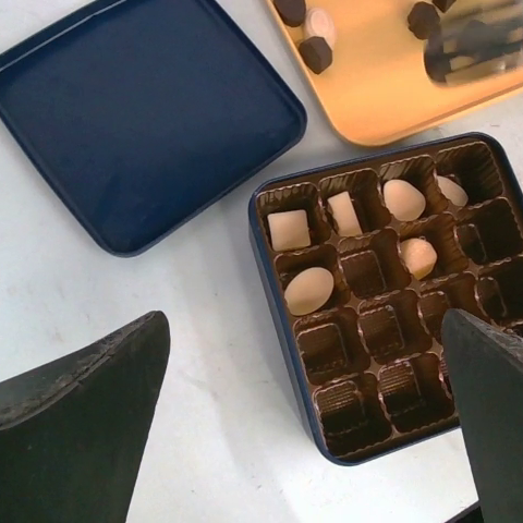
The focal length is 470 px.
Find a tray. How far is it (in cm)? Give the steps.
Pixel: (110, 92)
Endpoints: (41, 174), (242, 33)
Span in pixels = √((242 − 41)² + (174 − 33)²) = 246 px
Actual span ≈ 19.2 cm
Distance from the camera = focal length × actual span / span in pixels = 470 × 19.2 / 246 = 36.7 cm
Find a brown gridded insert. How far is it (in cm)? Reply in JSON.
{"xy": [387, 320], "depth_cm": 34.3}
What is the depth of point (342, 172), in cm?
31.7
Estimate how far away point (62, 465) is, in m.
0.08
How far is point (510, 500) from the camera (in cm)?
9.9
